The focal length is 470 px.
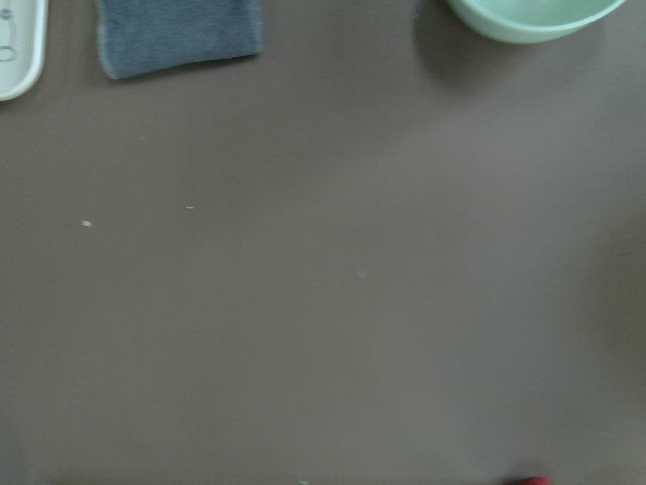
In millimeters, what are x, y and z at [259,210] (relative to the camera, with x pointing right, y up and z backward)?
(-48, 23, -347)

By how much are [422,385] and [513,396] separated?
62mm

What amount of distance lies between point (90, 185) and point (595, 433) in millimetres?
405

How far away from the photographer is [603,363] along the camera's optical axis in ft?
1.039

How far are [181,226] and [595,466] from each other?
33.5 cm

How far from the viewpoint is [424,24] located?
13.49 inches

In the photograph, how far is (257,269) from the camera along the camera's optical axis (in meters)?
0.344

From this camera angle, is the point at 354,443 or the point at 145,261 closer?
the point at 354,443

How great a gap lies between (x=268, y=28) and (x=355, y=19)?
0.216 ft

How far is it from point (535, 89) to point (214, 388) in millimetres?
316

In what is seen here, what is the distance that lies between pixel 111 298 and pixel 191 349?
0.072 meters

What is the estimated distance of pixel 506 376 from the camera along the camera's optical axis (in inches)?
12.73

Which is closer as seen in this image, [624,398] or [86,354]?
[624,398]

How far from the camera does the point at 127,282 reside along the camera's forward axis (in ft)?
1.153

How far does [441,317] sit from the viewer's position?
1.081 feet

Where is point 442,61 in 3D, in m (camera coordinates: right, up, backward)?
(0.086, 0.131, -0.340)

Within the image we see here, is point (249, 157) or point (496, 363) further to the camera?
point (249, 157)

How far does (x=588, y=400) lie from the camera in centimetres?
31.6

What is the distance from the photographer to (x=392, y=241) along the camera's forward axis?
336 millimetres

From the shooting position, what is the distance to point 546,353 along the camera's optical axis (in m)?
0.321

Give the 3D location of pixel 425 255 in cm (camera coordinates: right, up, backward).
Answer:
(7.2, -1.0, -33.3)
